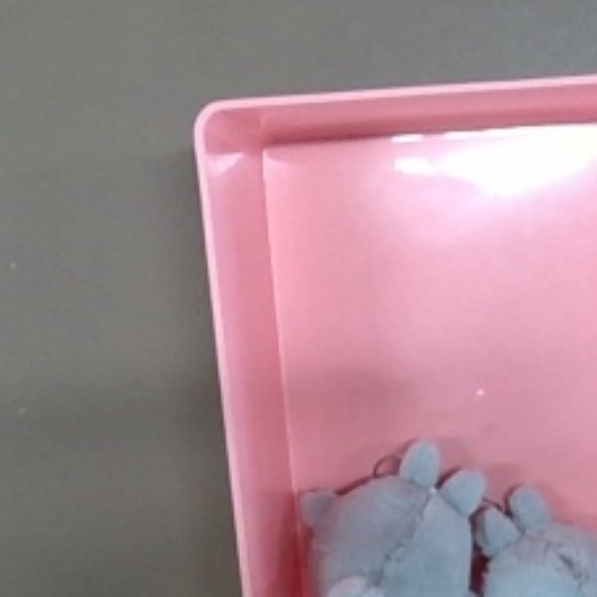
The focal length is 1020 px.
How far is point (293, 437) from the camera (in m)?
0.58
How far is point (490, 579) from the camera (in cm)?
54.8
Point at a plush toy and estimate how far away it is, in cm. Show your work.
Pixel: (390, 540)
Edges: (310, 561), (471, 538)
Apparent size = √((471 - 310)² + (561 - 538)²) = 163 px
Physical size ≈ 8.7 cm
Depth = focal length · physical size / apparent size = 1020 · 8.7 / 163 = 54.4 cm
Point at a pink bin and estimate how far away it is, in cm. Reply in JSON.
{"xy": [485, 272], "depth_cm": 56.5}
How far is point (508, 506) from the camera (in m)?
0.58
